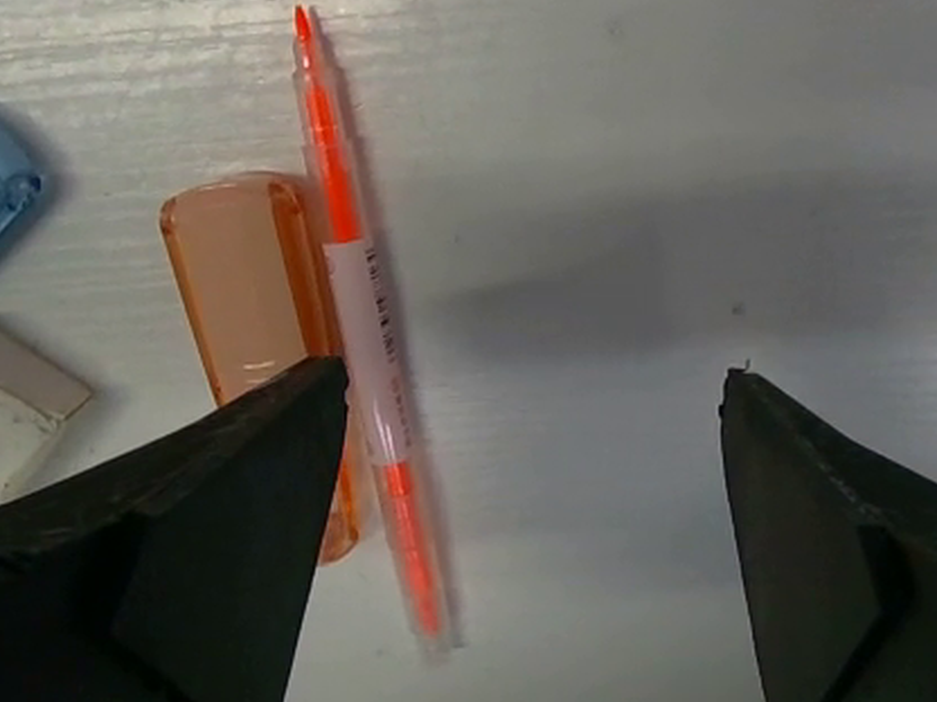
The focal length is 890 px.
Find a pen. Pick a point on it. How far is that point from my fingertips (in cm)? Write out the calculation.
Where the fingertips would meet: pixel (526, 386), depth ≈ 14.9 cm
Pen: pixel (354, 268), depth ≈ 18.0 cm
Forward = object depth - fingertip depth = 18.0 - 14.9 = 3.1 cm
Right of the fingertips ≈ -3.6 cm
Down from the fingertips ≈ -2.0 cm
Straight-line distance = √(forward² + right² + down²) = √(3.1² + (-3.6)² + (-2.0)²) = 5.2 cm
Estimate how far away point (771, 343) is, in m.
0.19
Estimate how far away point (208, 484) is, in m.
0.10
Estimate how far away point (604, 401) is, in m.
0.19
